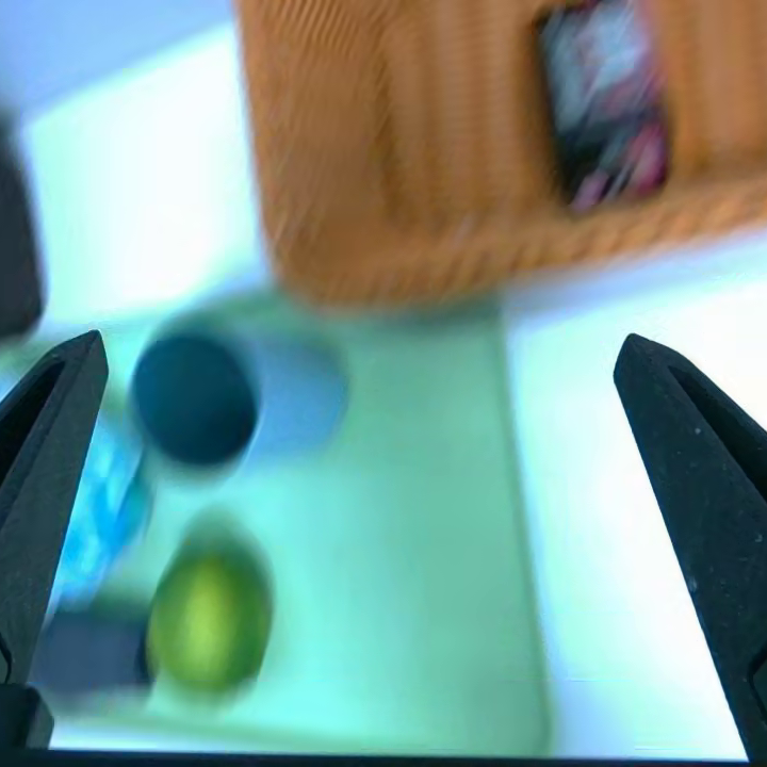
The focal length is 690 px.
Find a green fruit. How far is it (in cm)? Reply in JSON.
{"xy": [210, 608], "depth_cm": 36.0}
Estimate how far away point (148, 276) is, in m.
0.45
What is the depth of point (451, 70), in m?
0.34
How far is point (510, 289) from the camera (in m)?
0.34
